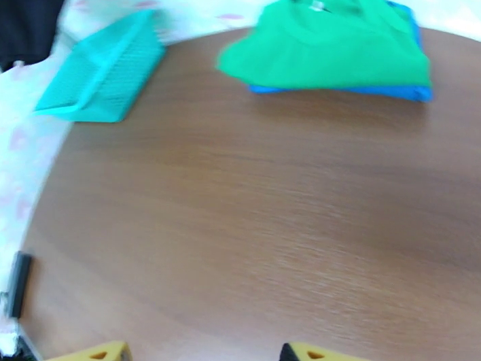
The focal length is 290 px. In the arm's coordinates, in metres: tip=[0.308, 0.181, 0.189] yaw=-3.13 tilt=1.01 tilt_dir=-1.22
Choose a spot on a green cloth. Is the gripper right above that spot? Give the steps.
Green cloth: at (323, 39)
Where the gripper would land: (308, 335)
Gap right in the image: about 0.084 m
Gap up in the image: about 0.280 m
Image right, in the arm's axes = (cos(yaw), sin(yaw)) = (cos(-3.13), sin(-3.13)) = (-1.000, -0.012)
Image up, in the arm's axes = (-sin(yaw), cos(yaw)) = (0.012, -1.000)
Move = gap right * image right + gap up * image up = 0.084 * (-1.000, -0.012) + 0.280 * (0.012, -1.000) = (-0.081, -0.281) m
New position = tip + move = (0.308, 0.181) + (-0.081, -0.281) = (0.227, -0.100) m
Distance to move = sqrt((-0.081)^2 + (-0.281)^2) = 0.292 m
Lined up (within 0.02 m)? 0.292 >= 0.02, so no
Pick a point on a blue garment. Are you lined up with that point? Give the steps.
Blue garment: at (412, 92)
Where the gripper would land: (308, 335)
Gap right in the image: about 0.162 m
Gap up in the image: about 0.211 m
Image right, in the arm's axes = (cos(yaw), sin(yaw)) = (cos(-3.13), sin(-3.13)) = (-1.000, -0.012)
Image up, in the arm's axes = (-sin(yaw), cos(yaw)) = (0.012, -1.000)
Move = gap right * image right + gap up * image up = 0.162 * (-1.000, -0.012) + 0.211 * (0.012, -1.000) = (-0.159, -0.213) m
New position = tip + move = (0.308, 0.181) + (-0.159, -0.213) = (0.149, -0.032) m
Distance to move = sqrt((-0.159)^2 + (-0.213)^2) = 0.266 m
Lined up (within 0.02 m)? 0.266 >= 0.02, so no
